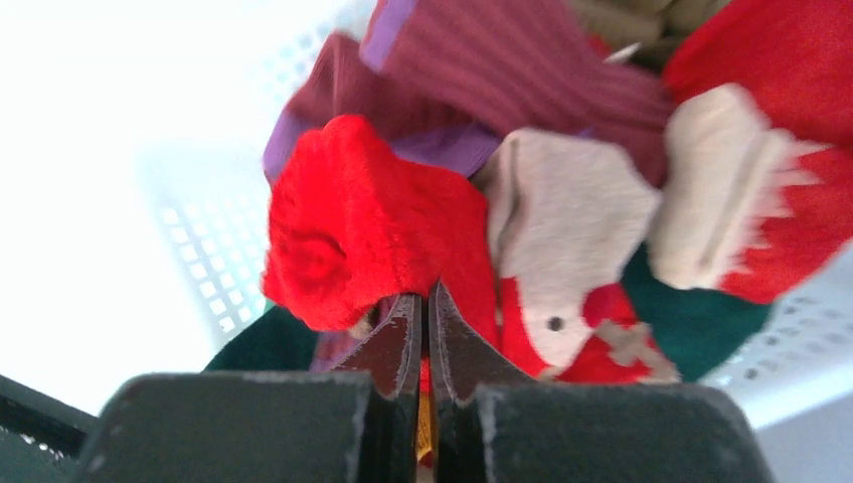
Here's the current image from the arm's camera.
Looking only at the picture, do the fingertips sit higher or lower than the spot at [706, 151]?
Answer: In the picture, the fingertips appear lower than the spot at [706, 151].
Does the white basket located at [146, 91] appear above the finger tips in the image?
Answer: Yes.
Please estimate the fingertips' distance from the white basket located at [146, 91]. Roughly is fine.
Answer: It's 11 in.
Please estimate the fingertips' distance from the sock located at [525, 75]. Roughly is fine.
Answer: It's 4 in.
